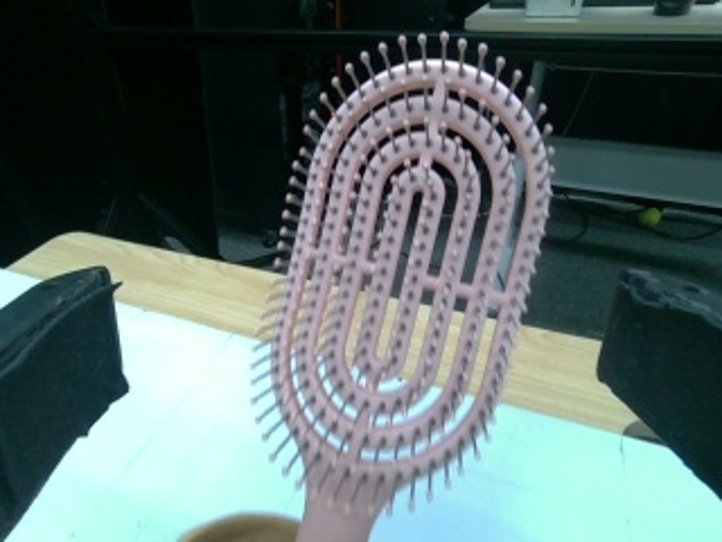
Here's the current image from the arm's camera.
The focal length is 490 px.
z offset point (646, 163) from point (206, 123): 0.20 meters
z offset point (576, 220) from point (145, 351): 1.50 meters
z offset point (217, 197) from point (560, 351): 1.19 meters
distance from camera to point (596, 493): 0.25 meters
Distance (point (560, 351), point (646, 163)): 1.32 meters
distance point (596, 493) to point (576, 220): 1.73 meters
point (145, 351) → point (217, 197) length: 1.28 meters
